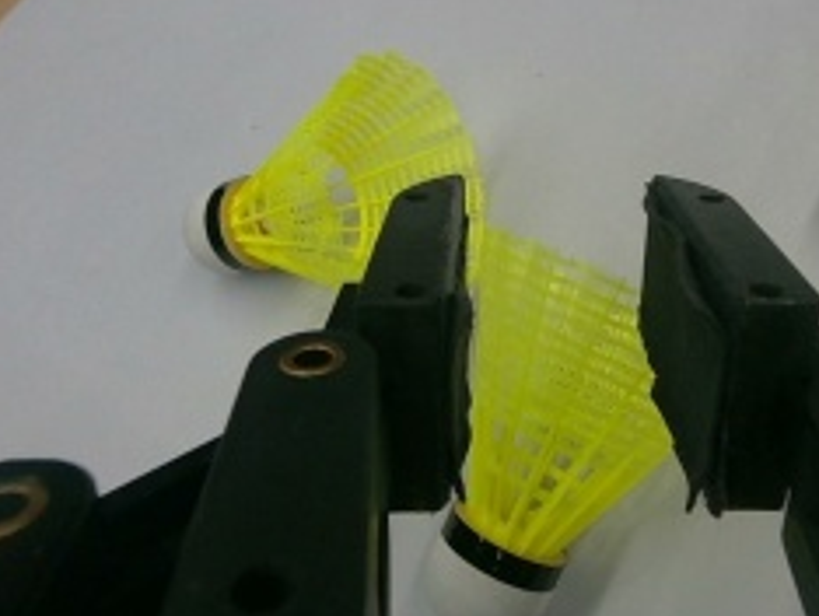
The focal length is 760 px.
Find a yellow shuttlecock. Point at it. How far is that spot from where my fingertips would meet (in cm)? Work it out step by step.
Where the fingertips would meet: at (575, 286), depth ~ 11.2 cm
Yellow shuttlecock: at (288, 218), depth ~ 19.8 cm
Forward = object depth - fingertip depth = 19.8 - 11.2 = 8.6 cm
Right of the fingertips ~ -6.7 cm
Down from the fingertips ~ -1.6 cm
Total distance = sqrt(forward**2 + right**2 + down**2) = sqrt(8.6**2 + (-6.7)**2 + (-1.6)**2) = 11.0 cm
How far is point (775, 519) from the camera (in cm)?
16.4
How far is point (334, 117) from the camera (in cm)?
19.1
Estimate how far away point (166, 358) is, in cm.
22.0
